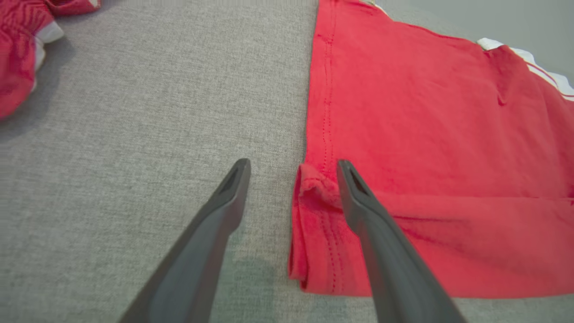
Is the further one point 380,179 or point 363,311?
point 380,179

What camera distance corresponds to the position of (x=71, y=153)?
0.361 feet

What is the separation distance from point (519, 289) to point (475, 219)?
61mm

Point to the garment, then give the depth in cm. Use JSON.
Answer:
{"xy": [426, 134], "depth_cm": 16.8}

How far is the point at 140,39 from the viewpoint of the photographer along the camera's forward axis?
0.148 m

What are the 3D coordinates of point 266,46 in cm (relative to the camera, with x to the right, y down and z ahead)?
(-1.6, -8.3, 16.9)

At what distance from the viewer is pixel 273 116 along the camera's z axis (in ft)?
0.473

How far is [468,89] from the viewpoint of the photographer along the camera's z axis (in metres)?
0.206

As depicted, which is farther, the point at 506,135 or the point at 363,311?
the point at 506,135

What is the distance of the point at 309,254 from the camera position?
111mm

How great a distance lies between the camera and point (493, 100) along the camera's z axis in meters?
0.203

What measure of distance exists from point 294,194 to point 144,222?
0.254ft

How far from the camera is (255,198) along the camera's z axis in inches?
4.79

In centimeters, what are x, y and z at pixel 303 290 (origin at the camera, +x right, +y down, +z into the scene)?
(0.9, 6.8, 10.9)

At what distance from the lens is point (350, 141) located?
0.488 ft

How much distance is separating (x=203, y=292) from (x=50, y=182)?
10.5 cm

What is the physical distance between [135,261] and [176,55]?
0.126 metres

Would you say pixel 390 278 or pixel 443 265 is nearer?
pixel 390 278
